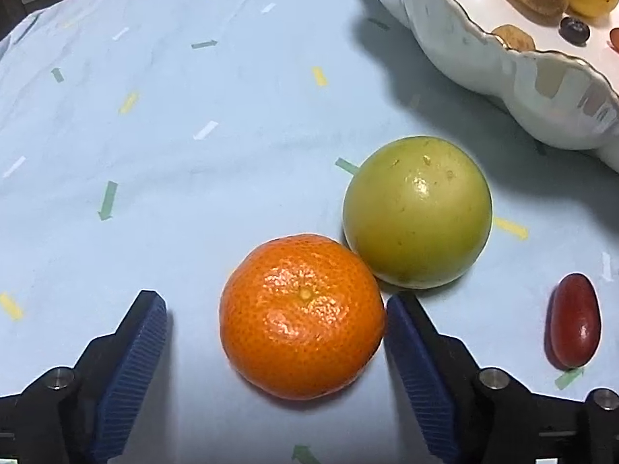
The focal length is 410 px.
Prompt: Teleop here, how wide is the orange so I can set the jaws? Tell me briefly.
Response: About 4.3 centimeters.

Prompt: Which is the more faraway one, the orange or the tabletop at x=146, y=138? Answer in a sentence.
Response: The farther one is the tabletop.

